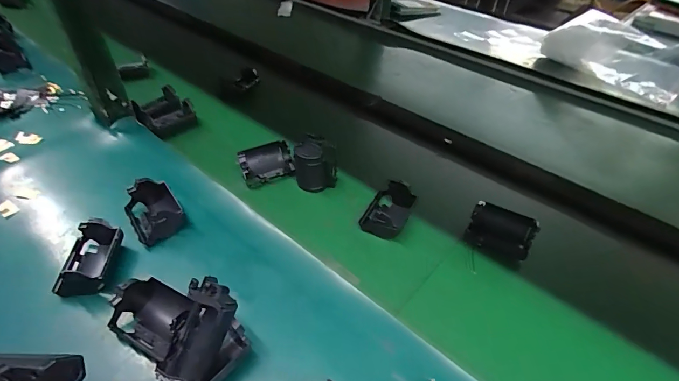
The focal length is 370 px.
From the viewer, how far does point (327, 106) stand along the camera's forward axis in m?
0.707

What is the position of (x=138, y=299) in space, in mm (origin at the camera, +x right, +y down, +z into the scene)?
(-188, 102, 350)

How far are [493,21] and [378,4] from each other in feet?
1.148

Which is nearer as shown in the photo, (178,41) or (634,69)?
(634,69)

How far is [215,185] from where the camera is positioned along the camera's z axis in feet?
1.563

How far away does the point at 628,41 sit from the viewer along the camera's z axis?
0.791 meters

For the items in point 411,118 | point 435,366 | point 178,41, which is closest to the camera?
point 435,366

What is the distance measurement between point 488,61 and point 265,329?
2.486ft

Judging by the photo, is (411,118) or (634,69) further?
(634,69)

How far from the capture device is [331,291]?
37.6cm

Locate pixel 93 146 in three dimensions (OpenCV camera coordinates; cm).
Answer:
(-35.5, -6.3, 53.9)

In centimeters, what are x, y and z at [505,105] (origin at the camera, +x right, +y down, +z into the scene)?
(32.9, -16.9, 74.1)

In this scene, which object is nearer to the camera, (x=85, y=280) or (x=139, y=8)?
(x=85, y=280)

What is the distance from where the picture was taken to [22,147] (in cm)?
54.6

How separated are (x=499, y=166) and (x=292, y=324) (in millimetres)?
383

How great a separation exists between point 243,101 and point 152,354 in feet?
1.601

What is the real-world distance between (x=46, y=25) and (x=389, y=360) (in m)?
1.108

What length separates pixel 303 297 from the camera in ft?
1.226

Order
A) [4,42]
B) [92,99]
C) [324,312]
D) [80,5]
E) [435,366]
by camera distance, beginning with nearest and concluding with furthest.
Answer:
1. [435,366]
2. [324,312]
3. [92,99]
4. [4,42]
5. [80,5]

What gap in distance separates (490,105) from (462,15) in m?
0.482

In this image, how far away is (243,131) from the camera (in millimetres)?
601

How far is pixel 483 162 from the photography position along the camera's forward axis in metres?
0.567

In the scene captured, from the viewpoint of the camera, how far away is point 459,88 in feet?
2.446
